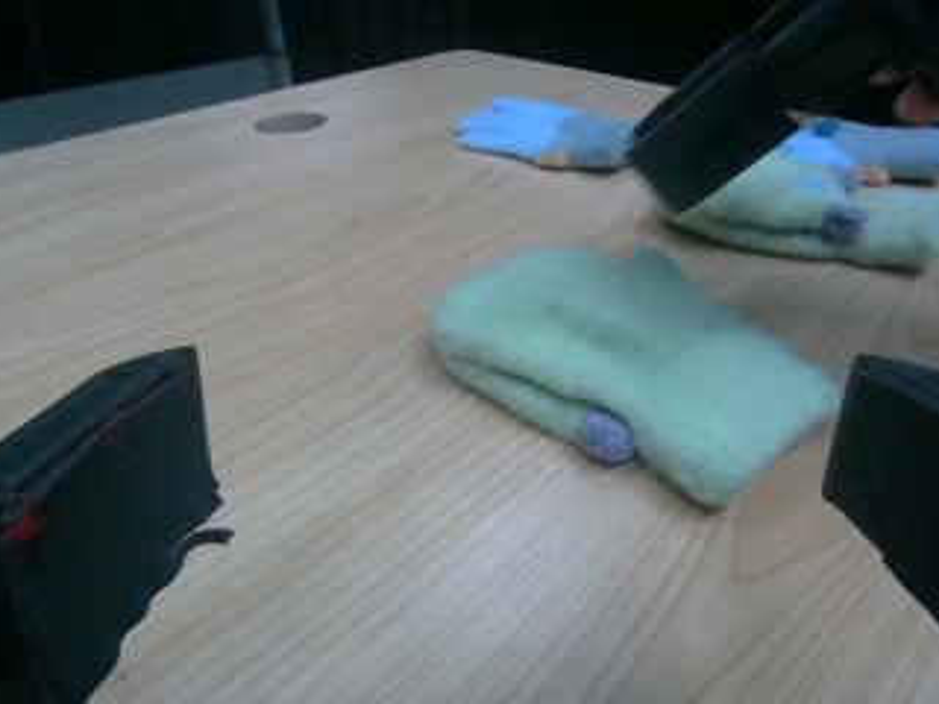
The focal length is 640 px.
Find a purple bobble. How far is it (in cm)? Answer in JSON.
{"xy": [605, 444], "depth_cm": 17.0}
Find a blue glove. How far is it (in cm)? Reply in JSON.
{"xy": [541, 133], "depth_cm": 37.6}
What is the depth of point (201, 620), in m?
0.140
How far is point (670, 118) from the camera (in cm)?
16.7
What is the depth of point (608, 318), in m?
0.196
